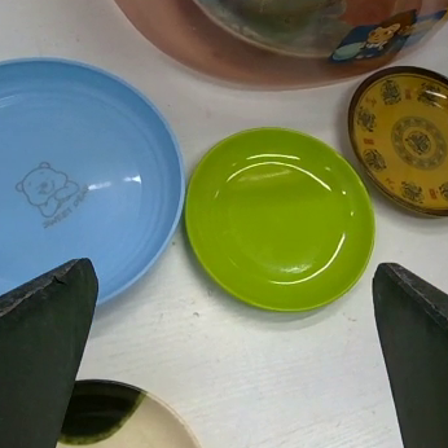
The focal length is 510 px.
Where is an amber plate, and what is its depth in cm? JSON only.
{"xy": [425, 140], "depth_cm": 46.5}
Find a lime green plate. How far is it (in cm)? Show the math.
Pixel: (279, 210)
Edge pixels: (185, 220), (373, 220)
Size in the image = 373 - 185 = 188 px
Actual size ≈ 15.0 cm
Distance = focal length * actual size / size in the image = 510 * 15.0 / 188 = 40.7 cm
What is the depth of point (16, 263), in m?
0.347
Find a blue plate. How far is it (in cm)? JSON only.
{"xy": [34, 165], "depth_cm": 37.6}
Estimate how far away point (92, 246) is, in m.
0.365
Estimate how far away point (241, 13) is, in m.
0.391
